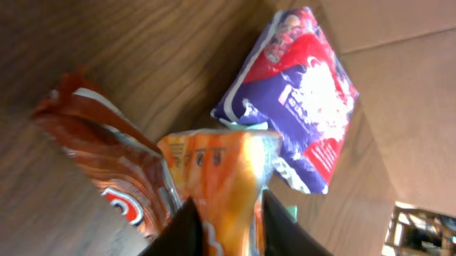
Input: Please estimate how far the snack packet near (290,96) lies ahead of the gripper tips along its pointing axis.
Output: 9.7 cm
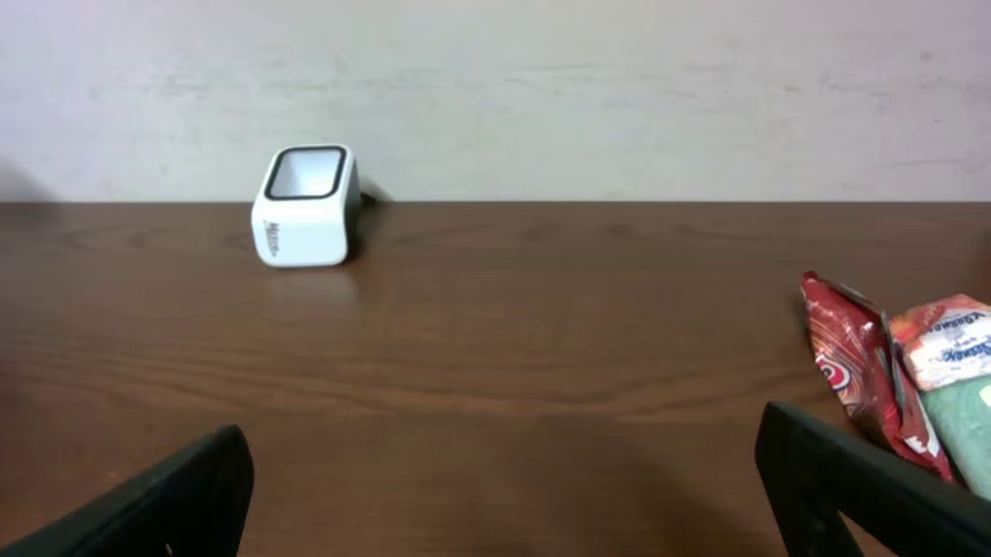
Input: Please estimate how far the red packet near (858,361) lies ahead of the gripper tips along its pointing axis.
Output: 20.9 cm
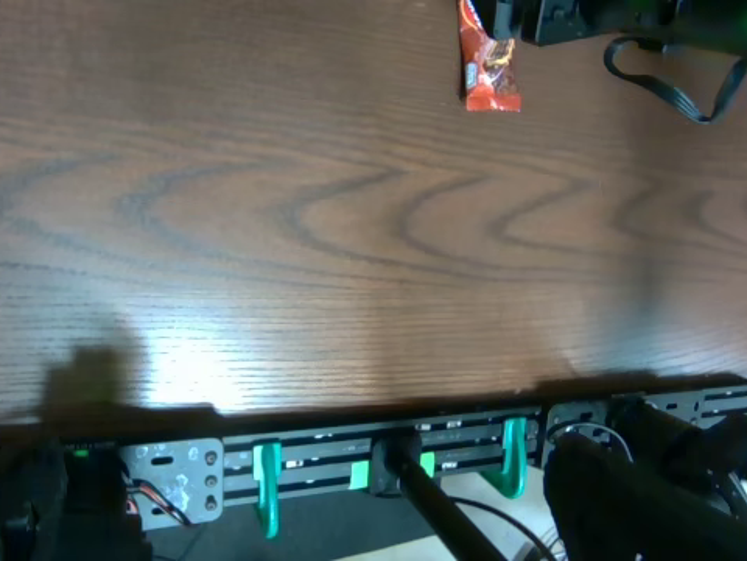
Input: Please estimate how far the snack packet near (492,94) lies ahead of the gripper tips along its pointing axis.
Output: 37.1 cm
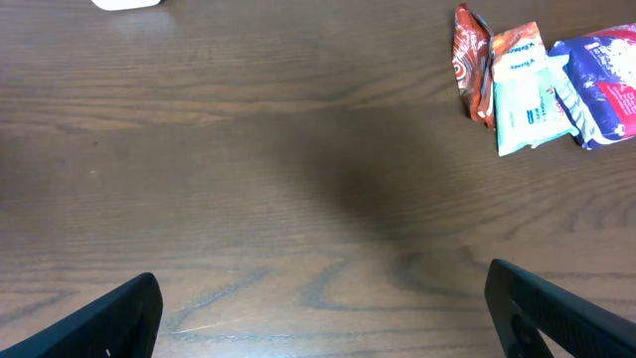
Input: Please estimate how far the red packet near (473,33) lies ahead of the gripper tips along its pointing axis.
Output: 37.8 cm
